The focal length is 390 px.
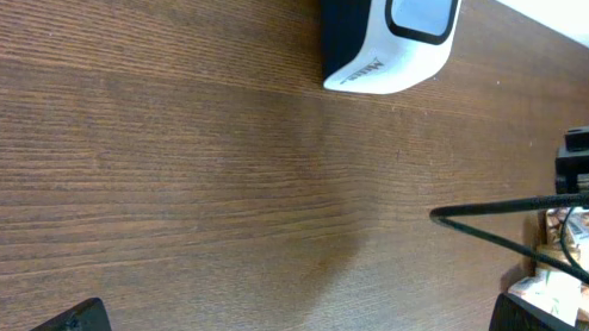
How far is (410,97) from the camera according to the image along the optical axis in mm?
364

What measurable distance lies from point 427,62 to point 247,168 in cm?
15.3

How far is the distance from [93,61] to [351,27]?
0.520 feet

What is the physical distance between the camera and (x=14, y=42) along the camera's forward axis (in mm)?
190

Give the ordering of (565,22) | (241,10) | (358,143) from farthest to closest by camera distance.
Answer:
(565,22), (358,143), (241,10)

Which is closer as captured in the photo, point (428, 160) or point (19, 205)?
point (19, 205)

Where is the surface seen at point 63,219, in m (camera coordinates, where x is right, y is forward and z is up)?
(-0.116, 0.195, -0.027)

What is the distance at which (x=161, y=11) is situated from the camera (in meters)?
0.233

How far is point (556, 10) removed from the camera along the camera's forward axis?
521 millimetres

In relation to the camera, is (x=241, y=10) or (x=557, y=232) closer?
(x=241, y=10)

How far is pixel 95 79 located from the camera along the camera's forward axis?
8.24 inches

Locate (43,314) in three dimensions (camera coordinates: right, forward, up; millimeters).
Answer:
(-123, 187, -73)

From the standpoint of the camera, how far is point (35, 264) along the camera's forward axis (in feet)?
0.614

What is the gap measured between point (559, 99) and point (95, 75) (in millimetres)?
623

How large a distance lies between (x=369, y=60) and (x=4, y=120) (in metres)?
0.206

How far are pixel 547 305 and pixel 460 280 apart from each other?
156mm

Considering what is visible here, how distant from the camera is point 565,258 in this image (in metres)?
0.471

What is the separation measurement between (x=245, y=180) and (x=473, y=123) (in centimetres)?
29.3

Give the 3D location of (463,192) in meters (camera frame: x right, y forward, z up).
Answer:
(0.180, 0.406, -0.029)

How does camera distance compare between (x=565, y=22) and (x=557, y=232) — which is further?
(x=565, y=22)

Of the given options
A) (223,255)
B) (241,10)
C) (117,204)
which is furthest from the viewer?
(241,10)

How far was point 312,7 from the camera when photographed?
0.301 m

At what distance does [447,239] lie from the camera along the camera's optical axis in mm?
384
